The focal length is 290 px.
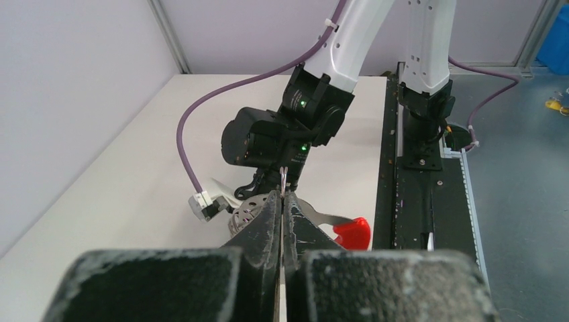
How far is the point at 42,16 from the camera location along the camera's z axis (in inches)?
23.90

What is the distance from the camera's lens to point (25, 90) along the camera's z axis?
589 millimetres

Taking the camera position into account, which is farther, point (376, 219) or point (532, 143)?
point (532, 143)

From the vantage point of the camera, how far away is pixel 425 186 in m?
0.537

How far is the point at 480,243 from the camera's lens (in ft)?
1.473

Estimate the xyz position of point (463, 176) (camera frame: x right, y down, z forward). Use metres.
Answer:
(0.333, 0.027, 0.536)

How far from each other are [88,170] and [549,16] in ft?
3.786

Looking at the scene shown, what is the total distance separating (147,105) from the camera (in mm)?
893

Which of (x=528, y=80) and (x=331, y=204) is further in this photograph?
(x=528, y=80)

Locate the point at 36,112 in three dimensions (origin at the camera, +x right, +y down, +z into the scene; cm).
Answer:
(-53.6, -10.7, 61.3)

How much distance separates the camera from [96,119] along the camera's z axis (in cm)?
75.0

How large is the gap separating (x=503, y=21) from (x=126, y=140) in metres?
1.010

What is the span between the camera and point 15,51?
56.9 centimetres

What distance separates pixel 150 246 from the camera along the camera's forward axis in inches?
21.39

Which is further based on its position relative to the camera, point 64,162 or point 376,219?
point 64,162

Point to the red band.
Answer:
[352,231]

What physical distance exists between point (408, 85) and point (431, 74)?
5.4cm

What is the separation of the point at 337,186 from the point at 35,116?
65.7 centimetres
